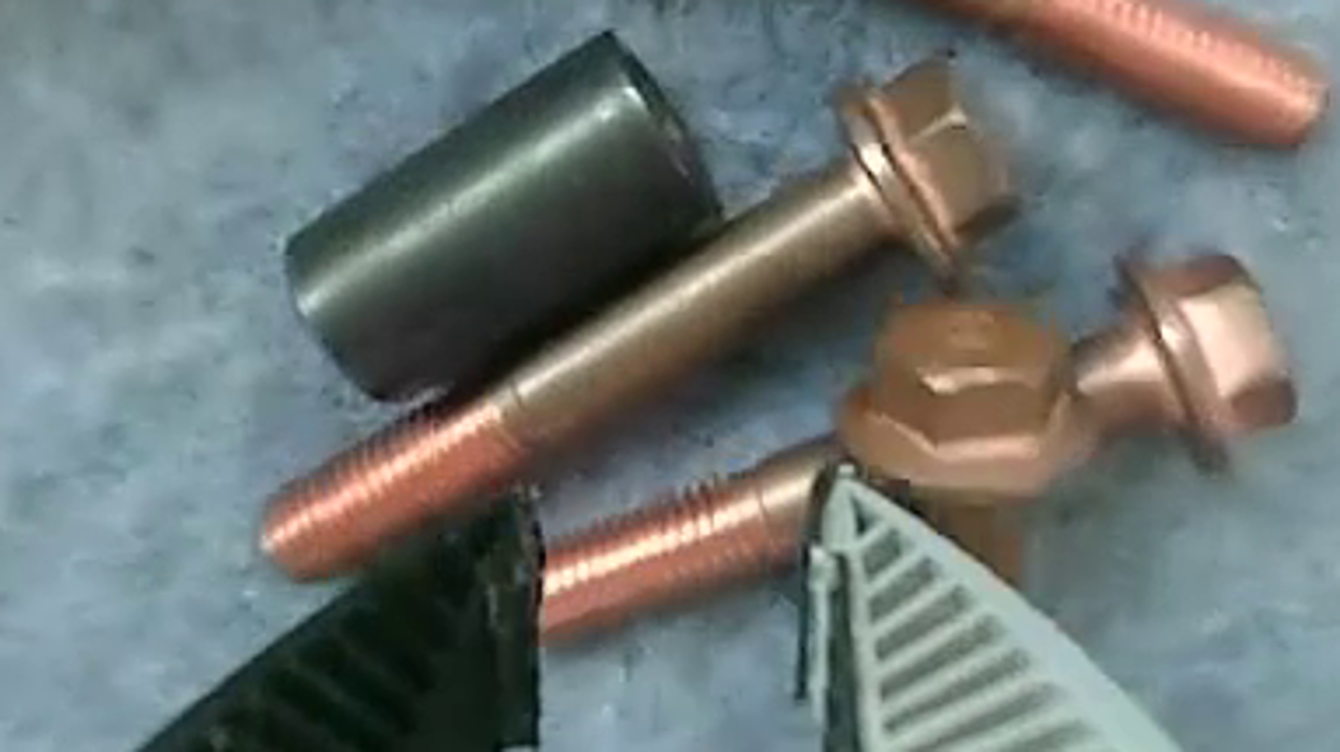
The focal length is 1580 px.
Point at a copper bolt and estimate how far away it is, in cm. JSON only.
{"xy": [918, 180], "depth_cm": 13.7}
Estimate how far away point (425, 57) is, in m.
0.15
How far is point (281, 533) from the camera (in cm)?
15.2
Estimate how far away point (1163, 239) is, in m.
0.15
